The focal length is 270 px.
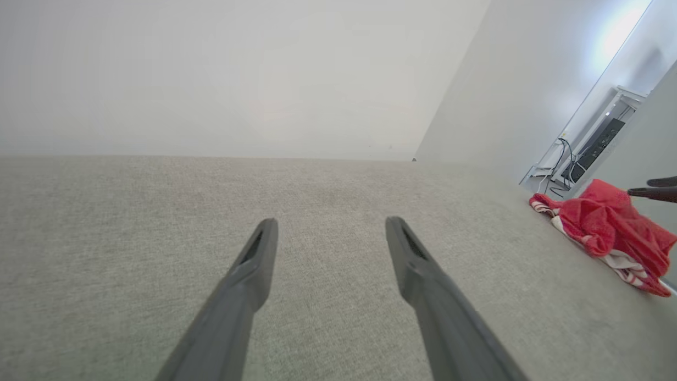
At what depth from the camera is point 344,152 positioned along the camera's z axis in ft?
2.030

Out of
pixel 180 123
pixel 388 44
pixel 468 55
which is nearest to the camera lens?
pixel 180 123

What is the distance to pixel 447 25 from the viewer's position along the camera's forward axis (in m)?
0.565

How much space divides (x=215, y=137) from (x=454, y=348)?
18.22 inches

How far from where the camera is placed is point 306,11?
40.5 cm

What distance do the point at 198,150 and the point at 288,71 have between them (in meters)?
0.200

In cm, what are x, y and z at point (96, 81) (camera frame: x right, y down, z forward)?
(-30.3, -13.7, 31.6)

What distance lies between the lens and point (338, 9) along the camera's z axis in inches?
16.88

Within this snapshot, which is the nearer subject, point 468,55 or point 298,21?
point 298,21

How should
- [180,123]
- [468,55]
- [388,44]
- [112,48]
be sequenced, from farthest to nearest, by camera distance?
[468,55] → [388,44] → [180,123] → [112,48]

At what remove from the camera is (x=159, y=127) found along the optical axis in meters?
0.385

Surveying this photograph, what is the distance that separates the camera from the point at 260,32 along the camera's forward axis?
38.8 cm

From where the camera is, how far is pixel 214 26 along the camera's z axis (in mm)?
353

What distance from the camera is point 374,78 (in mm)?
548

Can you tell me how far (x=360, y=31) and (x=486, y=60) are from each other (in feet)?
1.516

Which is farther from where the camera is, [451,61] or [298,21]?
[451,61]

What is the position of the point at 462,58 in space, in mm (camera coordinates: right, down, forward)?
(310, -329, 656)

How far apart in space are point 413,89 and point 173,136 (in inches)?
19.85

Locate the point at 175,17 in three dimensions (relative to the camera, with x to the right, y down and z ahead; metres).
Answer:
(-0.207, -0.220, 0.324)

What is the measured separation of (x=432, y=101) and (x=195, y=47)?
0.542m

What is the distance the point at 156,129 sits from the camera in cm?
38.4

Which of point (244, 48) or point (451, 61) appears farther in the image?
point (451, 61)

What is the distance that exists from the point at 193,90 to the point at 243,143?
0.388 feet
